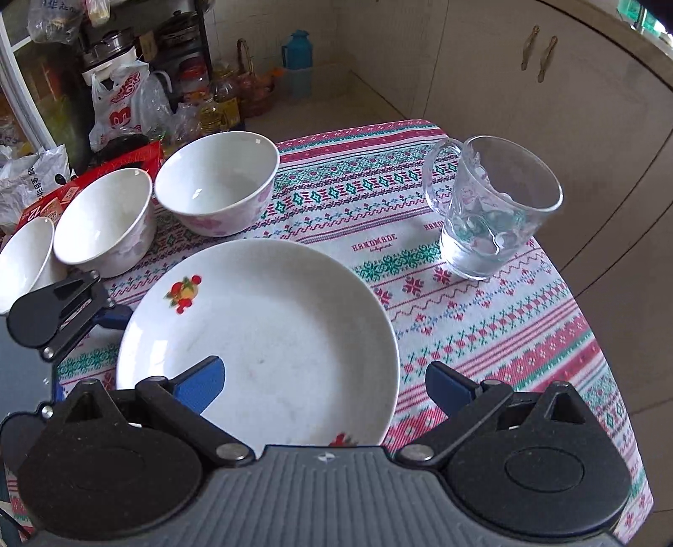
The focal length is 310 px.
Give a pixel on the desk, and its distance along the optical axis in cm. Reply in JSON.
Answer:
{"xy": [504, 328], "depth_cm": 21.8}

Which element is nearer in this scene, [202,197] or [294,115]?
[202,197]

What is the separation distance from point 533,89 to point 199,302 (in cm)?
86.0

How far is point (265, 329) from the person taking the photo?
222 mm

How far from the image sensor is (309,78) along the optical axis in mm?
1279

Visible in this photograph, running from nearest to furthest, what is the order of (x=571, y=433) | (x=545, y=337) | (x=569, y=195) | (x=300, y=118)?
(x=571, y=433) < (x=545, y=337) < (x=569, y=195) < (x=300, y=118)

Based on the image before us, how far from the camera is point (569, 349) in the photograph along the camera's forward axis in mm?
209

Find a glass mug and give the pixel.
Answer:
[491, 206]

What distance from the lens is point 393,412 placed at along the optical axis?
163 millimetres

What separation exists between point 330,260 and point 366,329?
5.3cm

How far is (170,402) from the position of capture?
2.90 inches

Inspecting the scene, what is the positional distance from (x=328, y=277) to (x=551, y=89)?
0.763 m

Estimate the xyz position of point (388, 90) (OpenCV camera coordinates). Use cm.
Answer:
(26.9, -87.2, 115.8)

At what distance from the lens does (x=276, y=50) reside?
127.3cm

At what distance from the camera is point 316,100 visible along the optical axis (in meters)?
1.388

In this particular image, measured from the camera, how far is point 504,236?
0.187m

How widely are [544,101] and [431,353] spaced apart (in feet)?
2.466

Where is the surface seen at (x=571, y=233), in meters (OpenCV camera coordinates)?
(0.625, -0.142, 0.611)

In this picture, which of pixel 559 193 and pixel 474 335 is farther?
pixel 474 335

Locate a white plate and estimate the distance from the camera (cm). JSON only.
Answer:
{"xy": [269, 333], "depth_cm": 22.1}
